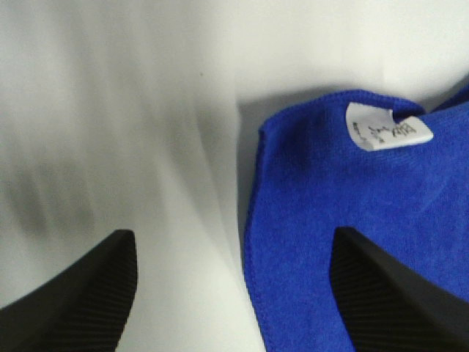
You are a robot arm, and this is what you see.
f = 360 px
sideways offset the towel at pixel <330, 220> vs gripper
Tell me briefly.
Something like 4.8 cm right.
How far ahead, along the approach direction, is the towel at pixel <330, 220> from the gripper fingers? Tell me briefly.
Approx. 5.0 cm.
